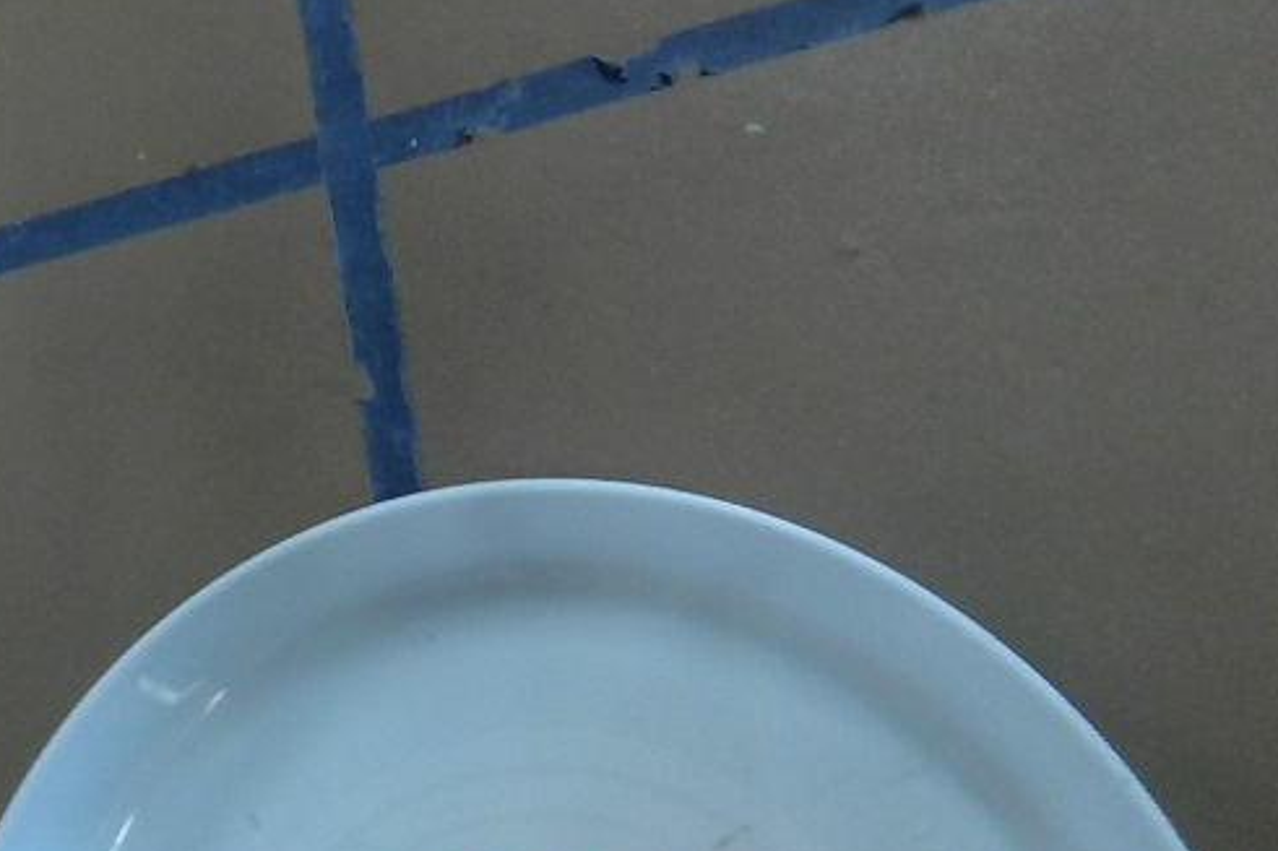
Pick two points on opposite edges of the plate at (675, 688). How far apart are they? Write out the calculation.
Physical size: about 16.5 cm
Opposite edges: (9, 809), (1156, 809)
Size in the image = 1156 - 9 = 1147 px
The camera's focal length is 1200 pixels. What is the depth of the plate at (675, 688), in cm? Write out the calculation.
Distance = focal length * physical size / size in the image = 1200 * 16.5 / 1147 = 17.3 cm
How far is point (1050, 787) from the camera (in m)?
0.160
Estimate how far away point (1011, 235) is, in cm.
18.9
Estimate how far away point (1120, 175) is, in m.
0.187
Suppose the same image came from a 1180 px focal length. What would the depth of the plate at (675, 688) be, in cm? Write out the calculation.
Distance = focal length * physical size / size in the image = 1180 * 16.5 / 1147 = 17.0 cm
